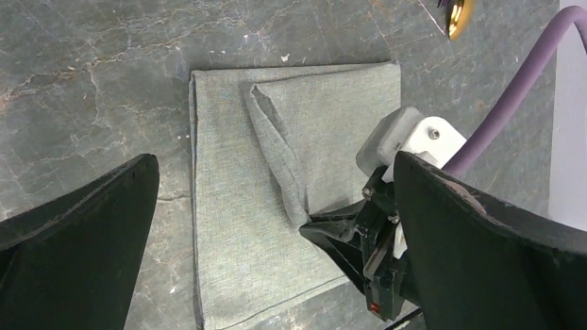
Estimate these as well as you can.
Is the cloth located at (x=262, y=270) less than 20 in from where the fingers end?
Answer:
yes
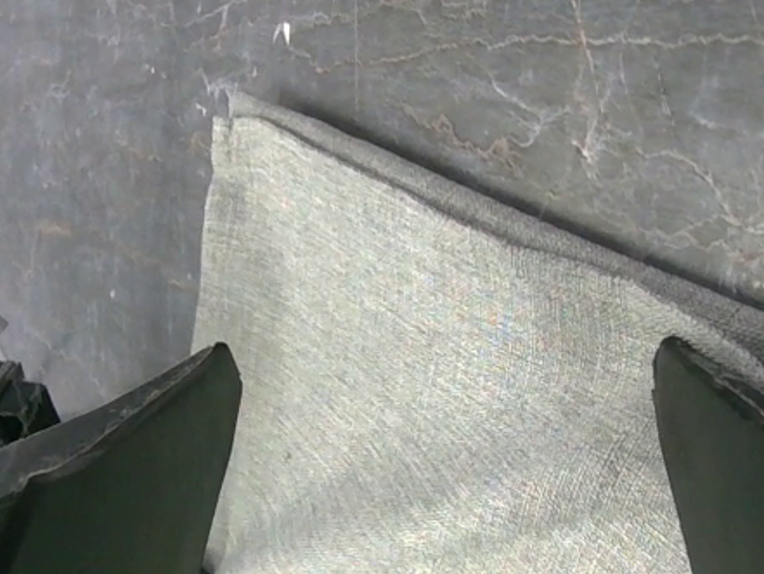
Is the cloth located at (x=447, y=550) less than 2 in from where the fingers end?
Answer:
no
